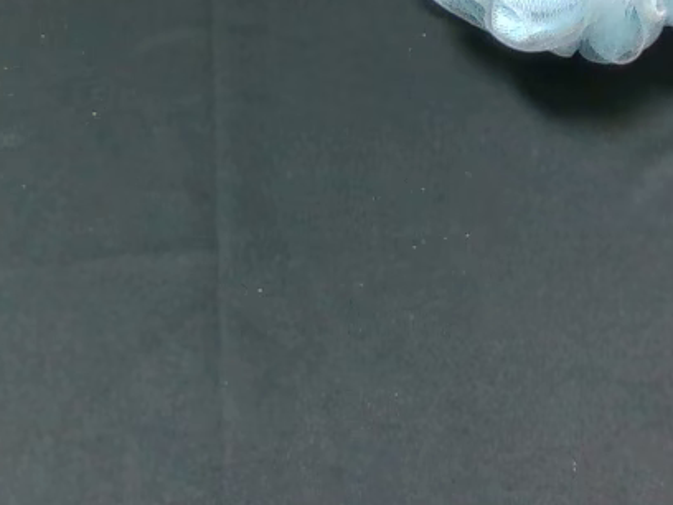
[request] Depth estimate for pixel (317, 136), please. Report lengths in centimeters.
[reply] 42.2
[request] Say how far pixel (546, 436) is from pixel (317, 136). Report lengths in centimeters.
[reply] 15.2
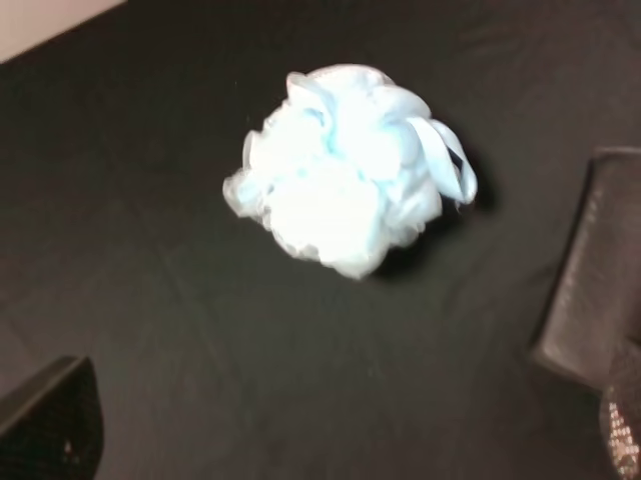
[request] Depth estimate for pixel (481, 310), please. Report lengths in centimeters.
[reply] 45.7
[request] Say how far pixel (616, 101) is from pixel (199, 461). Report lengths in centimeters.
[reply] 42.0
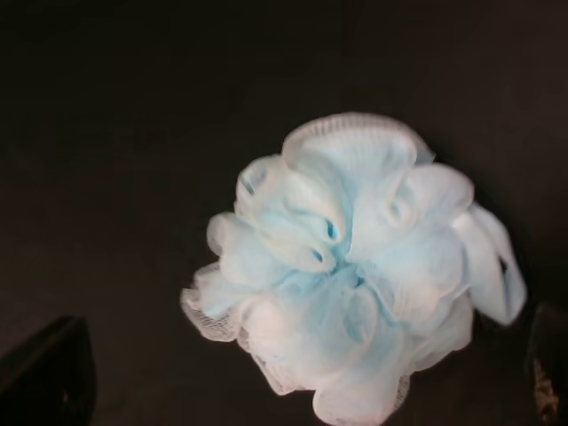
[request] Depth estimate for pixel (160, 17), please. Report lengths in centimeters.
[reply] 35.1
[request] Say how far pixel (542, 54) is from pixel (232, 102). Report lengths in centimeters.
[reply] 19.6
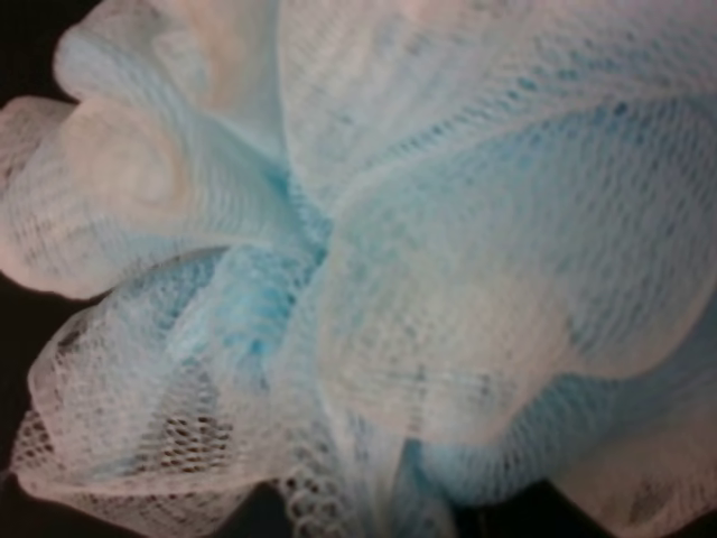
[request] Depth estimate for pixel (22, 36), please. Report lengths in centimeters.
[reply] 17.5
